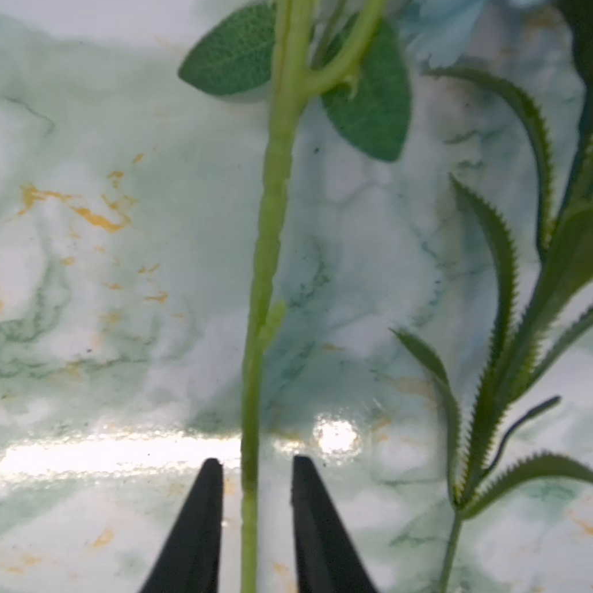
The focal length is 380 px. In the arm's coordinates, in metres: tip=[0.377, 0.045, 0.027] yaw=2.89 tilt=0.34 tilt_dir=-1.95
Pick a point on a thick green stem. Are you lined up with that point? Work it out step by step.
Thick green stem: at (457, 522)
Spot straight below the gripper: (246, 436)
Error right in the image: about 0.065 m
Error up in the image: about -0.028 m
Image right, in the arm's axes = (cos(yaw), sin(yaw)) = (cos(2.89), sin(2.89)) = (-0.969, 0.249)
Image up, in the arm's axes = (-sin(yaw), cos(yaw)) = (-0.249, -0.969)
Move = error right * image right + error up * image up = 0.065 * (-0.969, 0.249) + (-0.028) * (-0.249, -0.969) = (-0.056, 0.043) m
New position = tip + move = (0.377, 0.045) + (-0.056, 0.043) = (0.321, 0.088) m
Length of the move = sqrt((-0.056)^2 + 0.043^2) = 0.071 m
Lined up (within 0.02 m)? 0.071 >= 0.02, so no
